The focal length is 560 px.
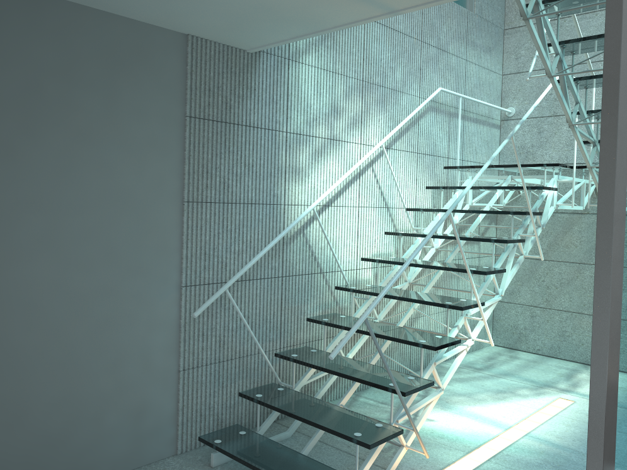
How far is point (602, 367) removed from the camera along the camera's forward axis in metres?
0.99

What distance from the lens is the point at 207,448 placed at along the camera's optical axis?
2.79 metres

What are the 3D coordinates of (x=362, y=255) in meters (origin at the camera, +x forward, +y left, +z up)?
(3.65, -0.32, -0.13)

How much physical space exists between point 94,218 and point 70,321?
17.1 inches

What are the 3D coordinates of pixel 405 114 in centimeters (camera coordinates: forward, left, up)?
(390, -65, 85)

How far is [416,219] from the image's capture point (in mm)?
4074

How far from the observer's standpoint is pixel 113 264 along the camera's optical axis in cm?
242

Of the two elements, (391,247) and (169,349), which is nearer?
(169,349)

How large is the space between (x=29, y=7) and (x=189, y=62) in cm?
71

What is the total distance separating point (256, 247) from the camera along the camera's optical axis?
2980mm

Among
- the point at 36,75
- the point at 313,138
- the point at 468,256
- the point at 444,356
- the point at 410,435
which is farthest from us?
the point at 468,256

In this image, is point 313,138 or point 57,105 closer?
point 57,105

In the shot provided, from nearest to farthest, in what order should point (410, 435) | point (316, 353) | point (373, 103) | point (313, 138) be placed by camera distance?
point (410, 435), point (316, 353), point (313, 138), point (373, 103)

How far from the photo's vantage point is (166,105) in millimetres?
2552

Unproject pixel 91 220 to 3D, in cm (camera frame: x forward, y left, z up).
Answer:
(234, 93, 6)

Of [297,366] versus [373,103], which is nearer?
[297,366]

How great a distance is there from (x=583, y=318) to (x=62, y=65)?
4.15 meters

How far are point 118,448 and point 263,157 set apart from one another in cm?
156

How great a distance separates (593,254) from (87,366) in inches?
151

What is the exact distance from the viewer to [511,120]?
4.90 metres

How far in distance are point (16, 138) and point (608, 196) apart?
2.01 m

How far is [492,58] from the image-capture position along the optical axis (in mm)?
4787

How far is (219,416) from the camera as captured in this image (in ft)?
9.43
